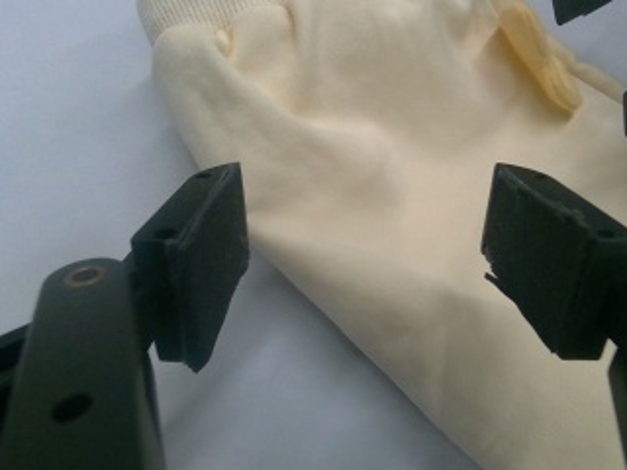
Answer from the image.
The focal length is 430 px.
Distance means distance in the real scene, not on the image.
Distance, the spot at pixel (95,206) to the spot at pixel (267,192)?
6.8 centimetres

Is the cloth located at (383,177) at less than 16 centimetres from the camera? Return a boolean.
True

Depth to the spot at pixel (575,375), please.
10.1 centimetres

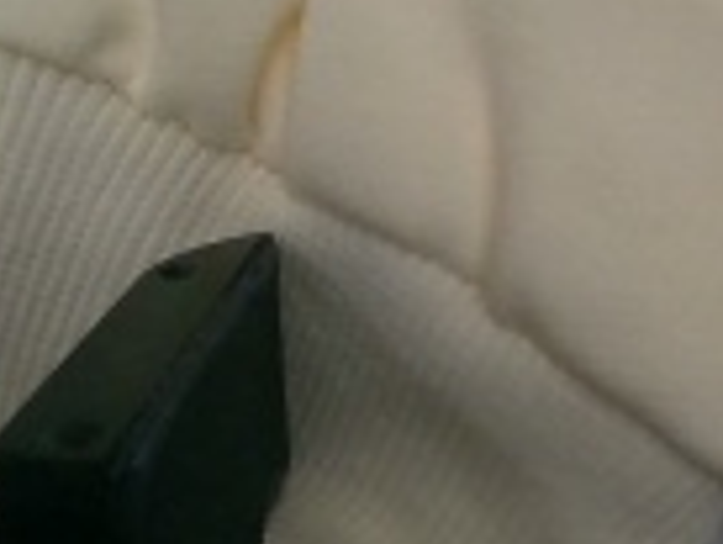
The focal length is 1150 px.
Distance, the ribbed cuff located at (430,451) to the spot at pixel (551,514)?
1.1 centimetres

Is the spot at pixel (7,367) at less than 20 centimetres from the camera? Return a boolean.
True

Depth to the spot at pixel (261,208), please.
9.6 centimetres

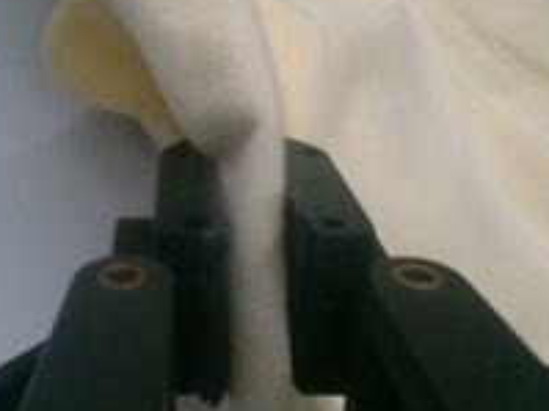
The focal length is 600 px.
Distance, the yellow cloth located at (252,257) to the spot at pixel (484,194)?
7.1 centimetres

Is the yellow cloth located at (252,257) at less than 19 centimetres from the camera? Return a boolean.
True

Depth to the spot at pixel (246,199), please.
9.9 centimetres

